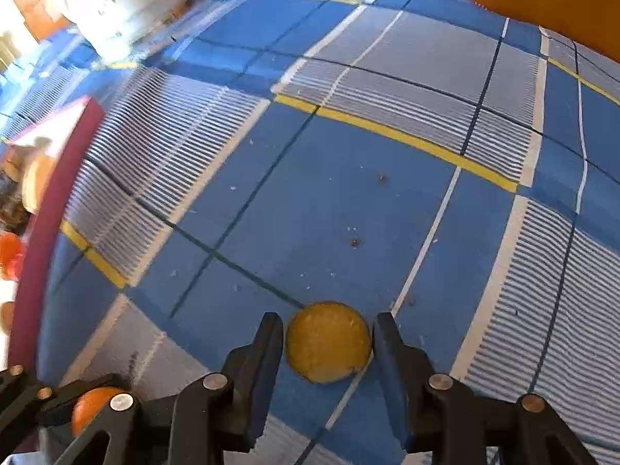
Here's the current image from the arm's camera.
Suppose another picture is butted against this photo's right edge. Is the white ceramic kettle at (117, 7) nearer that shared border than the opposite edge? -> no
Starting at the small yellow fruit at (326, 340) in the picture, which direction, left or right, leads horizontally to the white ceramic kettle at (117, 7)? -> left
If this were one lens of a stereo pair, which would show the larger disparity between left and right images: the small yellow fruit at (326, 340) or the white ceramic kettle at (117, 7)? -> the small yellow fruit
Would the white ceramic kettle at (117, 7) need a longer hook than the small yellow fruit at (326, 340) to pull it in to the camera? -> yes
